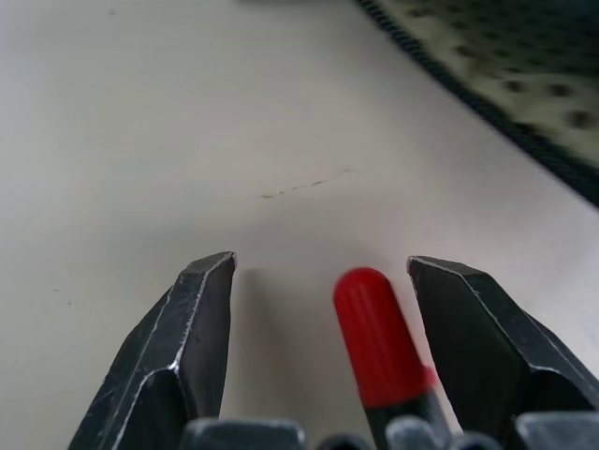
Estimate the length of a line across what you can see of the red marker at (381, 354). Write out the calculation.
True size: about 1.7 cm
Edge pixels: (351, 365), (413, 344)
Size in the image = sqrt((413 - 351)^2 + (365 - 344)^2) = 65 px
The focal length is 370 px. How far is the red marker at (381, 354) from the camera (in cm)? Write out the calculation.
Distance = focal length * true size / size in the image = 370 * 1.7 / 65 = 9.7 cm
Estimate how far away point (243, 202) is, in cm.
12.8
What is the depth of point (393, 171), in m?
0.128
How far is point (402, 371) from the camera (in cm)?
8.9
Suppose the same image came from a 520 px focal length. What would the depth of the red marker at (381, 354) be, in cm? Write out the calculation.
Distance = focal length * true size / size in the image = 520 * 1.7 / 65 = 13.6 cm
